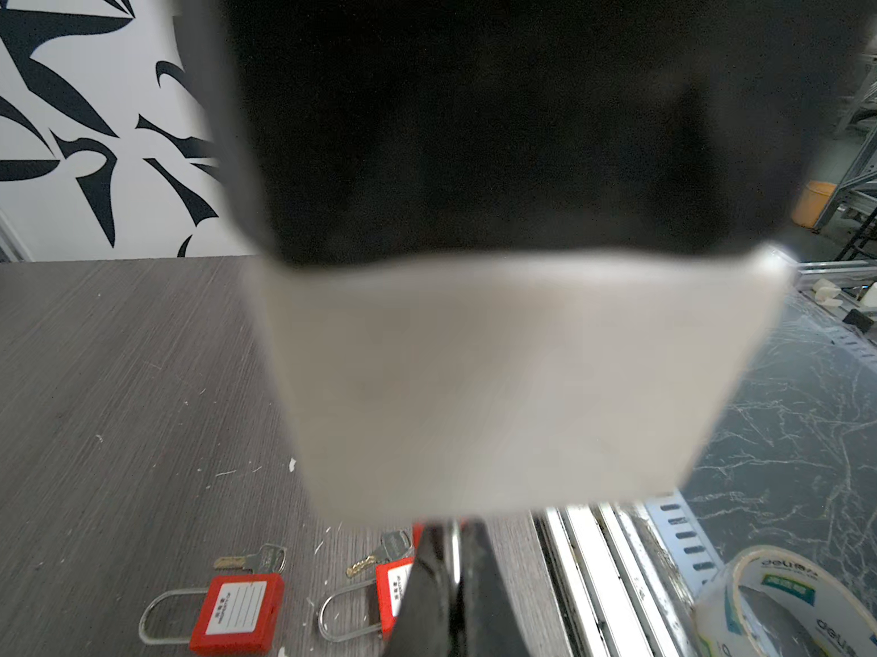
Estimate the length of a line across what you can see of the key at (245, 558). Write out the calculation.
Physical size ~ 5.0 cm
Endpoints: (218, 558), (284, 558)
Apparent size = 284 - 218 = 66 px
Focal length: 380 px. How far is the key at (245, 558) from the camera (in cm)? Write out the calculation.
Distance from the camera = focal length * physical size / apparent size = 380 * 5.0 / 66 = 28.8 cm
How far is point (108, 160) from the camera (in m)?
0.575
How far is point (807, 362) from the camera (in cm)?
47.6
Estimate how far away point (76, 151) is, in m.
0.561
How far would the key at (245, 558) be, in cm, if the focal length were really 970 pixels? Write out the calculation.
Distance from the camera = focal length * physical size / apparent size = 970 * 5.0 / 66 = 73.5 cm
